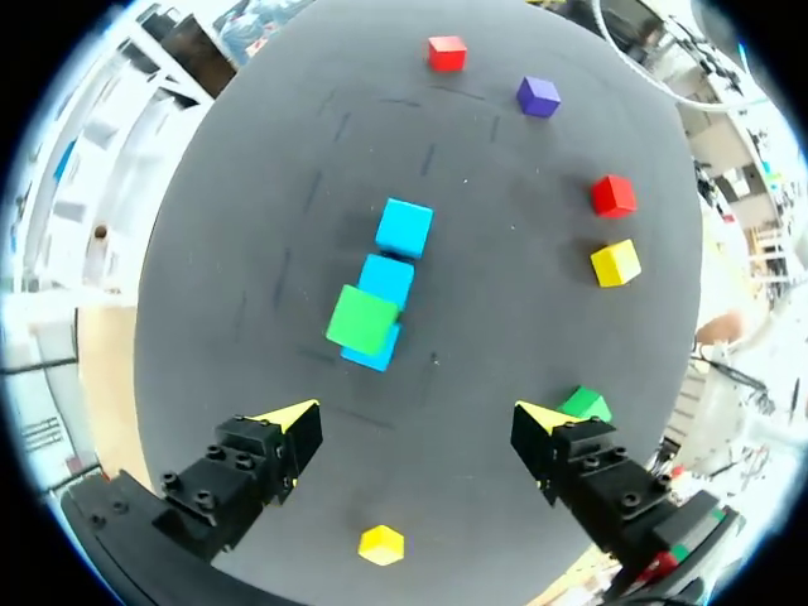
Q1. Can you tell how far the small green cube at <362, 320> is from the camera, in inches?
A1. 5.3in

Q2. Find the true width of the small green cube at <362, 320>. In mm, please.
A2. 30mm

